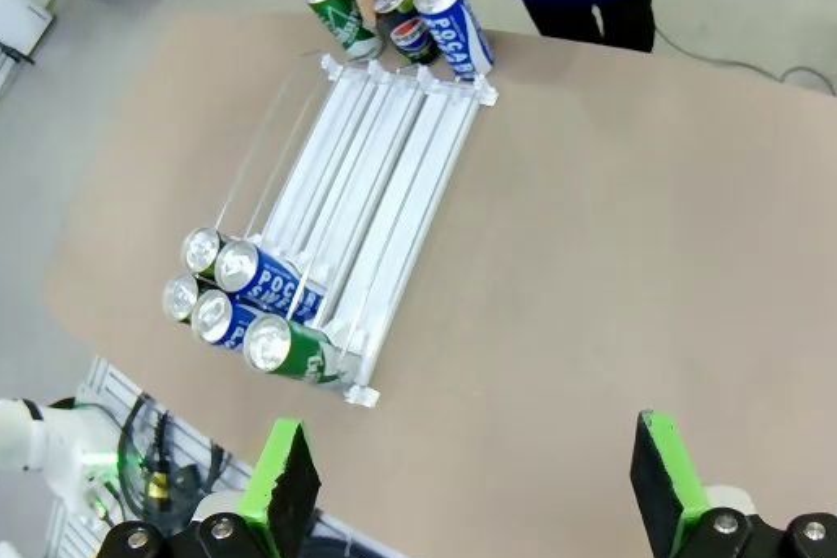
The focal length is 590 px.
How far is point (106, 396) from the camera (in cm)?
88.5
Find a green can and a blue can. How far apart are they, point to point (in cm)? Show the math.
Green can: at (285, 348), depth ≈ 48.2 cm
Blue can: at (220, 321), depth ≈ 51.2 cm
Gap in the image plane ≈ 7.9 cm
Depth gap = 51.2 - 48.2 = 3.0 cm
Distance = sqrt(gap in the image plane^2 + depth gap^2) = sqrt(7.9^2 + 3.0^2) = 8.5 cm
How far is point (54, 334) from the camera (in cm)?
201.4
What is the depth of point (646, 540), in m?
0.477
